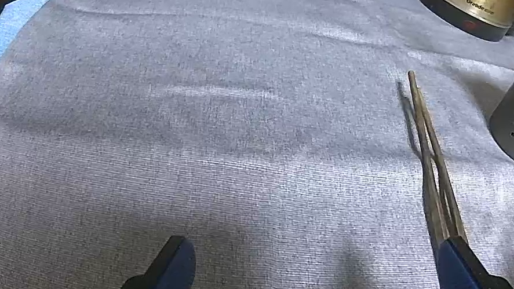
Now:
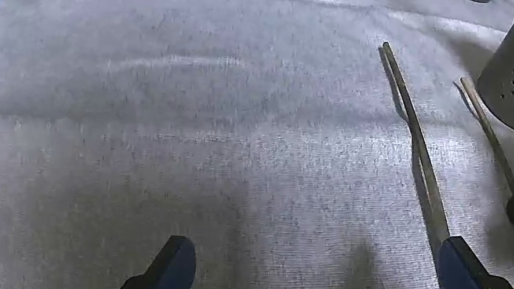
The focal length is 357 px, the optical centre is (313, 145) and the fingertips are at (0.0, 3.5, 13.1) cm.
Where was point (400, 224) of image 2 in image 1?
[420, 249]
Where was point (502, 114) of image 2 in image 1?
[511, 151]
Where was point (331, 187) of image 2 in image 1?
[360, 215]
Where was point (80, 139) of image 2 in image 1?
[125, 158]
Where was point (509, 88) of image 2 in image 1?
out of view
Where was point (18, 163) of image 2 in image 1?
[61, 176]
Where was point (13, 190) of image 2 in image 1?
[55, 201]
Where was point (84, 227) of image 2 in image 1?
[130, 241]
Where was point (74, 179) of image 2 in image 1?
[119, 195]
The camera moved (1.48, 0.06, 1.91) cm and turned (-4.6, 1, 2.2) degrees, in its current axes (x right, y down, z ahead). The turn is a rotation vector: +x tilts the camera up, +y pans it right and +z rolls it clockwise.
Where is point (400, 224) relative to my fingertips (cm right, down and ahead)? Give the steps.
Same point in image 1: (420, 249)
Lens distortion: too large to triangulate
Estimated depth ≈ 17.7 cm
Right of the camera ≈ 4.5 cm
Down from the camera ≈ 4.1 cm
Offset = (right, down, depth) - fingertips = (4.5, 4.1, 17.7) - (0.0, 3.5, 13.1) = (4.5, 0.6, 4.6) cm
Between the fingers? no
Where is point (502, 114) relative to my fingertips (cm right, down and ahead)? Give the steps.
Same point in image 1: (511, 151)
Lens distortion: too large to triangulate
Estimated depth ≈ 25.5 cm
Right of the camera ≈ 15.0 cm
Down from the camera ≈ -2.5 cm
Offset = (right, down, depth) - fingertips = (15.0, -2.5, 25.5) - (0.0, 3.5, 13.1) = (15.0, -6.0, 12.4) cm
Between the fingers? no
